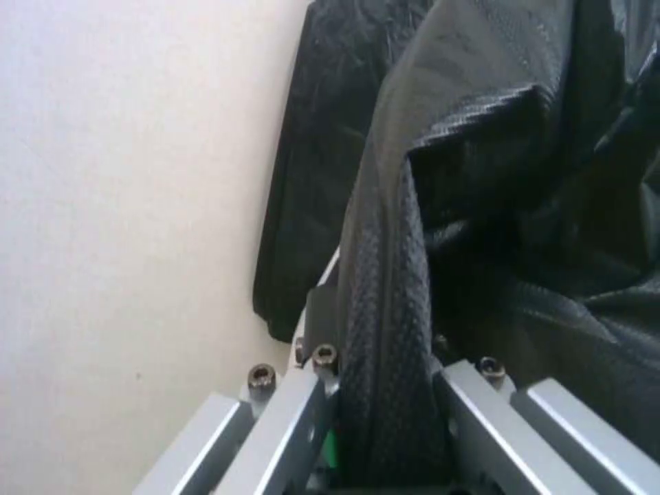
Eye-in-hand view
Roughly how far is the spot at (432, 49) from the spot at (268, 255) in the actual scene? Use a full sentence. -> A straight line from the spot at (432, 49) to the spot at (268, 255) would be 24.1 centimetres long.
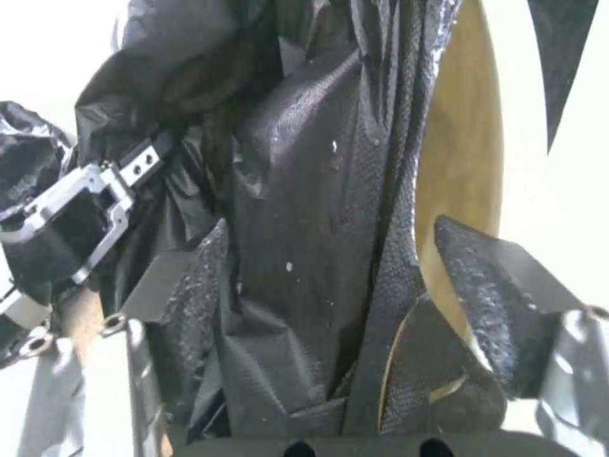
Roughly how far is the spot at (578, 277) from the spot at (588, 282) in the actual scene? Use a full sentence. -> A straight line from the spot at (578, 277) to the spot at (588, 282) would be 1.0 centimetres long.
